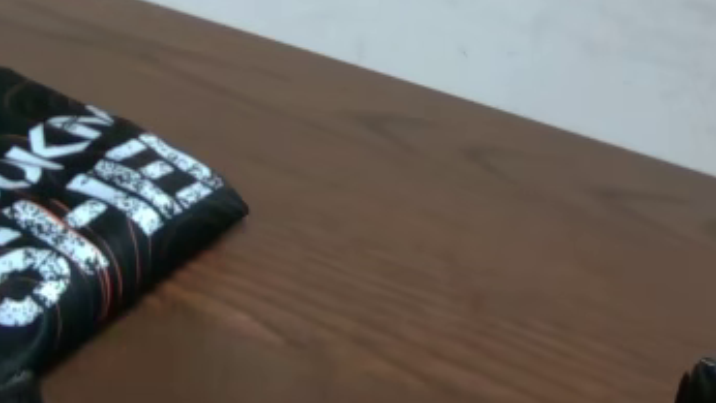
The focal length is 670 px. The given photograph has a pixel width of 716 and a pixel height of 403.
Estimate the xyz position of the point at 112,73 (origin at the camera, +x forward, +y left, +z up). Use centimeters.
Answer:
(49.3, 18.1, 9.5)

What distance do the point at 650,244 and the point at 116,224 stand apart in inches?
14.69

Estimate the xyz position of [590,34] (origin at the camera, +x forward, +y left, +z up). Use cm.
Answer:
(57.1, -20.1, 14.5)

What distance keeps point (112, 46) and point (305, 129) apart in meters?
0.171

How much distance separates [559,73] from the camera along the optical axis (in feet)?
1.947

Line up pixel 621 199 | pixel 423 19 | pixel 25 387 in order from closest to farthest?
pixel 25 387
pixel 621 199
pixel 423 19

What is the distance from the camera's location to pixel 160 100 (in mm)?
480

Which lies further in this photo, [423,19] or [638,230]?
[423,19]

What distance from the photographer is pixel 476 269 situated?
41.3 centimetres

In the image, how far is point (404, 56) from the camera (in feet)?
1.993

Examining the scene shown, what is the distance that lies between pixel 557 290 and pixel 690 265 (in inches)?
5.27

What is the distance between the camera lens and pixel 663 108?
1.957 feet

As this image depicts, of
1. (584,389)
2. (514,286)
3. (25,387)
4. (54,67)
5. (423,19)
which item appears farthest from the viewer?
(423,19)

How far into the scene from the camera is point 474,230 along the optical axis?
449mm

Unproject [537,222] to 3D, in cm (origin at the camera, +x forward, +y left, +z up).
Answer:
(47.7, -12.7, -1.4)

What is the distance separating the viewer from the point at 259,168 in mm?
441

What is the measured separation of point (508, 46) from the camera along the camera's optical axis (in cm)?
58.8

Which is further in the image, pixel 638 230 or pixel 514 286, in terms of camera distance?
pixel 638 230

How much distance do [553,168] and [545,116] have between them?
0.086 meters

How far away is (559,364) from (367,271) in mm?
115

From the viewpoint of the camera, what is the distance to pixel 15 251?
10.95 inches

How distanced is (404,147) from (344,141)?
0.048m

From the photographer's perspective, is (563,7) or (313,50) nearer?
(563,7)
